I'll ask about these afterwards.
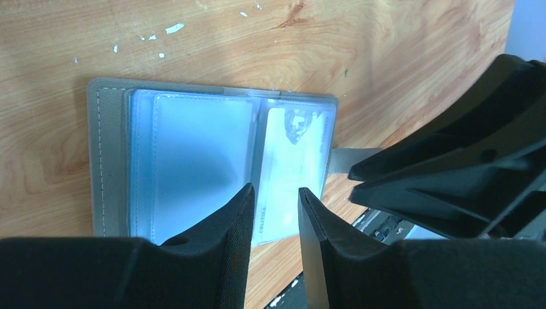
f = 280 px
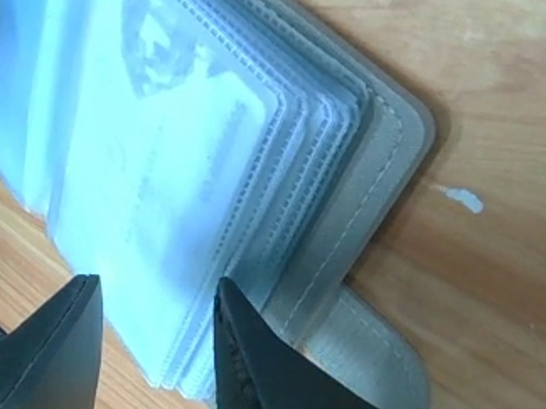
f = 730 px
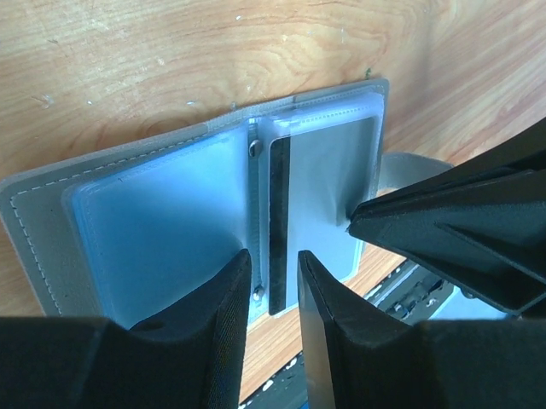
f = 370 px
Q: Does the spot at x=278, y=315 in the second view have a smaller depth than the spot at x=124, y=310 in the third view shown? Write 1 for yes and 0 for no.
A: 0
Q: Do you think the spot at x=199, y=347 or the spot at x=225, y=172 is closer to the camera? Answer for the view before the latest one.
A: The spot at x=225, y=172.
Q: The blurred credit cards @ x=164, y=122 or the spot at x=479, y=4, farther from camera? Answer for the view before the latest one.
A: The blurred credit cards @ x=164, y=122.
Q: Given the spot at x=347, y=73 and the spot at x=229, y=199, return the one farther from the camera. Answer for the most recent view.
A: The spot at x=347, y=73.
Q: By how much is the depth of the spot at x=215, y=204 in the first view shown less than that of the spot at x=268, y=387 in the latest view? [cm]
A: 7.1cm.
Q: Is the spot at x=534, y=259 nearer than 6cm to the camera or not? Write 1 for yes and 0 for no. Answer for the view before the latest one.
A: 0
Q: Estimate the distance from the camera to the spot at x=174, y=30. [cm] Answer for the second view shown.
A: 13.3cm.
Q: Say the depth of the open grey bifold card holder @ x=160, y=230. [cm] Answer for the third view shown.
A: 11.6cm.
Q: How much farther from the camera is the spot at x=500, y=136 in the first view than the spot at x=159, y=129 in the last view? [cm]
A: 3.0cm.
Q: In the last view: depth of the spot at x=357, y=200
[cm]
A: 17.4cm.
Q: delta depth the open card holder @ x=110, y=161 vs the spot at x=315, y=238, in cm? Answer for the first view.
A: 3.4cm.
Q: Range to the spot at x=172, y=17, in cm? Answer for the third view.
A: 10.4cm.
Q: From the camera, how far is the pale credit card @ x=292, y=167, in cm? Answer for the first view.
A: 18.2cm.
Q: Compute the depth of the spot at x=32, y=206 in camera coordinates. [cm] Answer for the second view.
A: 20.0cm.
